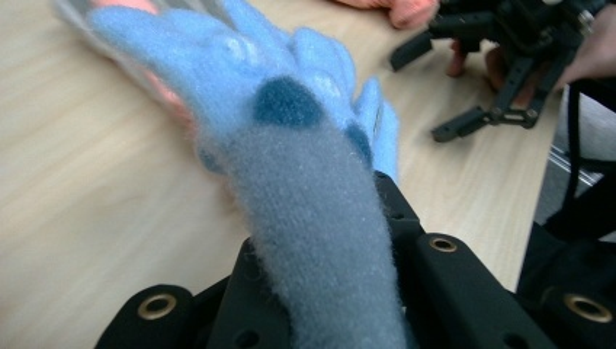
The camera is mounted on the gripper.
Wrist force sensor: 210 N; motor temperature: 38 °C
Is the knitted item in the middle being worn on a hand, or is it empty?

It looks empty, with no hand inside it.

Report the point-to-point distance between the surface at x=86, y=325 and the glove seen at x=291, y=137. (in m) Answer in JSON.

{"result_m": 0.159}

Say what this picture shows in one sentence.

A blue and grey knitted glove is seen up close at a black gripper above a light wooden-looking table, with a second black gripper in the background.

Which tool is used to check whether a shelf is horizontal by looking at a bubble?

A spirit level

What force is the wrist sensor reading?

210 N

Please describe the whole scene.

A light blue knitted item with a grey cuff and darker blue patches lies across a pale wood-grain surface, close to the black jaws at the bottom. Something pink and grey is partly visible beneath it at the upper left, and more pink shows at the top edge. At the upper right there is another black jointed gripper with a person's hand near it.

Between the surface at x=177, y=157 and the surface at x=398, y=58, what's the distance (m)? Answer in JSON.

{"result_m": 0.212}

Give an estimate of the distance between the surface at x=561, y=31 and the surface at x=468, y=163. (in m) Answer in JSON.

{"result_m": 0.114}

